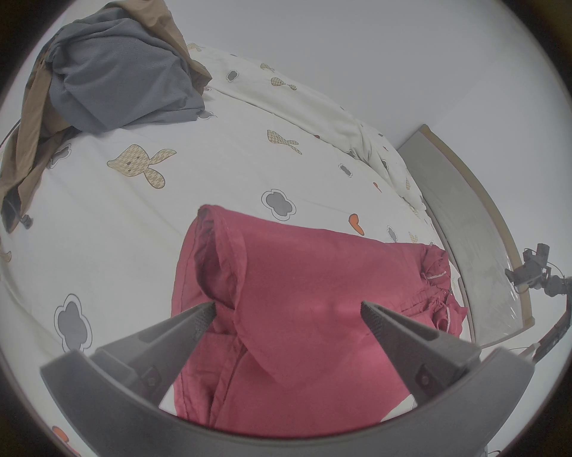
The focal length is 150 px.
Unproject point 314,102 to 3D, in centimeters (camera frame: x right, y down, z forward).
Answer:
(8.7, -38.3, 38.2)

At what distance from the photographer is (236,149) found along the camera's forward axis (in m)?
0.211

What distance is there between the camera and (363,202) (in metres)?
0.317

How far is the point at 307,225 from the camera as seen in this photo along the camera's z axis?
19.9 centimetres

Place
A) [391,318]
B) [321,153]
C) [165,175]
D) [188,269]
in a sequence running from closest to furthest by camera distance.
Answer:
1. [391,318]
2. [188,269]
3. [165,175]
4. [321,153]

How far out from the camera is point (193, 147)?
0.575ft

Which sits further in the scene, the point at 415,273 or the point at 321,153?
the point at 321,153

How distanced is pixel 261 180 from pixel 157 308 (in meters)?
0.180

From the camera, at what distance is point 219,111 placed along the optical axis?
0.256 metres

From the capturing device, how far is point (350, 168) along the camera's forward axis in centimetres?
39.6

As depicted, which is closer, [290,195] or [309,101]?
[290,195]

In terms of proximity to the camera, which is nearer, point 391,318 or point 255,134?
point 391,318

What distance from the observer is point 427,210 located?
30.65 inches

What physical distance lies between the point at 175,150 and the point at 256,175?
0.372ft

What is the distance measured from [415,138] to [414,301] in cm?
130.1

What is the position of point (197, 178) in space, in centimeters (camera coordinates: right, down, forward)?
(-9.9, -5.8, 15.4)

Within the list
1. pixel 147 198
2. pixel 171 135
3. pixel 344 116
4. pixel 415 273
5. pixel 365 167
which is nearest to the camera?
pixel 147 198

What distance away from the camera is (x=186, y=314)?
67 mm

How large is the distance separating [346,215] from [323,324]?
0.624ft

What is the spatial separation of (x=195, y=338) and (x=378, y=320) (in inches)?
3.89

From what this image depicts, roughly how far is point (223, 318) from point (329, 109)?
1.822 feet

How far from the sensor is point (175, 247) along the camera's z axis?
0.112 m

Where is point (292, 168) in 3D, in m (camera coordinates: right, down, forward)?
(0.011, -0.103, 0.250)
